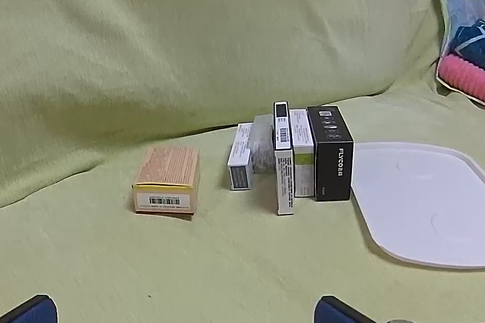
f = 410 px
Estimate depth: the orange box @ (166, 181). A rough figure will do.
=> Maybe 48cm.
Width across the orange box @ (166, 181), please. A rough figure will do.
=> About 8cm, judging by the image.
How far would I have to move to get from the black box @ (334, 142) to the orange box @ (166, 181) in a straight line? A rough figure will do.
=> About 20cm apart.
